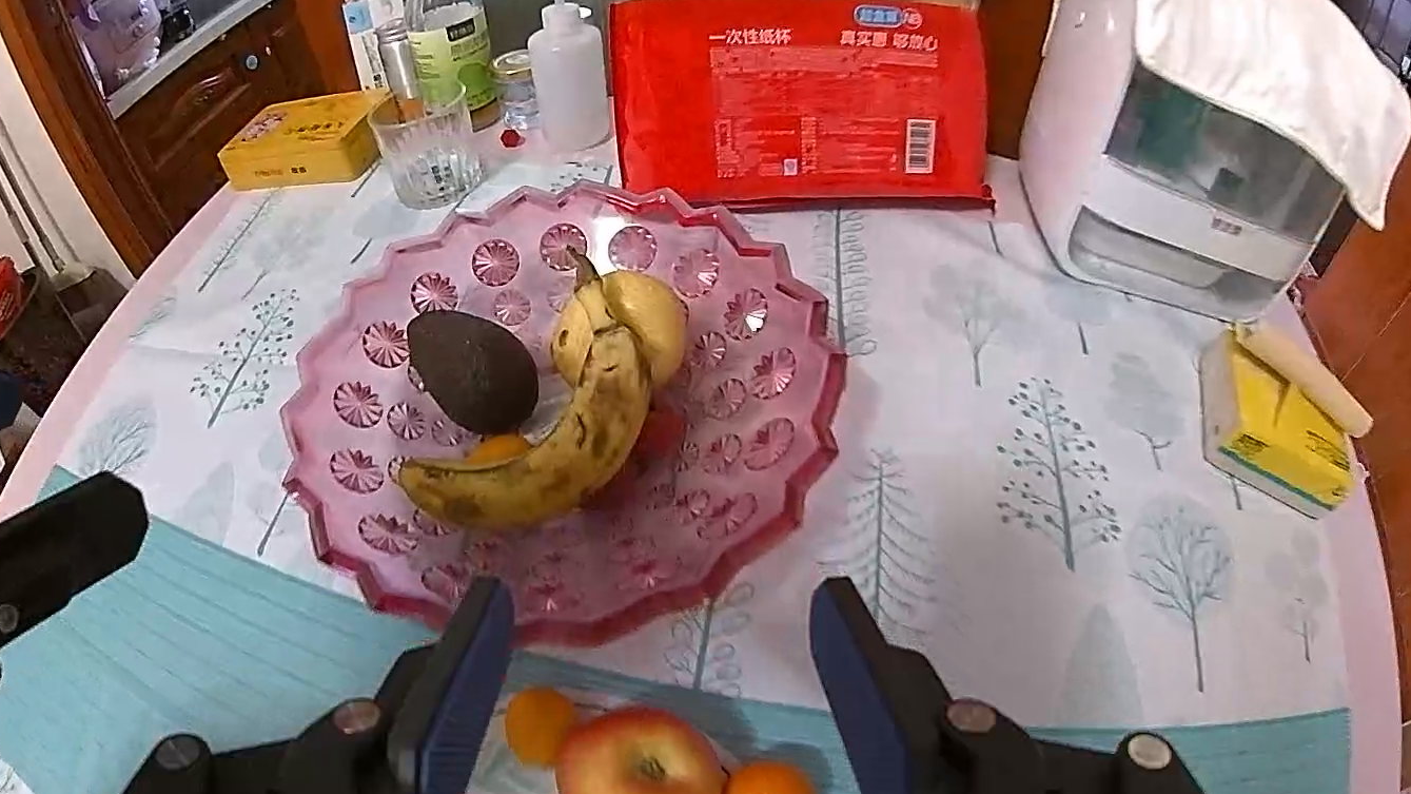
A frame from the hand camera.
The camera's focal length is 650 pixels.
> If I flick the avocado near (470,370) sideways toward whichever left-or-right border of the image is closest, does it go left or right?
Left.
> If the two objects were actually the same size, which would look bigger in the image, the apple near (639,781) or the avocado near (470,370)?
The apple.
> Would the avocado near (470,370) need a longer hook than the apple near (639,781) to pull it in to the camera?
Yes.
